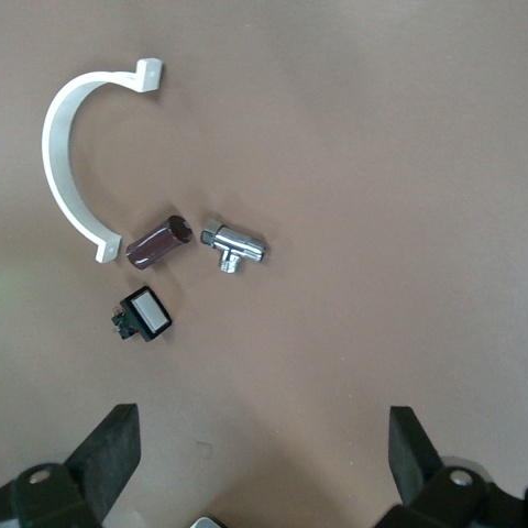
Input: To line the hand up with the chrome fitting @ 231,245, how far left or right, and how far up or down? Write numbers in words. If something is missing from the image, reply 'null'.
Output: Left forty-three millimetres, then up sixty-three millimetres.
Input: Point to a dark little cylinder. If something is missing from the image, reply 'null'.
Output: 158,240
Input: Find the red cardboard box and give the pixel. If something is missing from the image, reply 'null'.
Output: null
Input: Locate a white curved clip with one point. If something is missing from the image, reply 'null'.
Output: 68,166
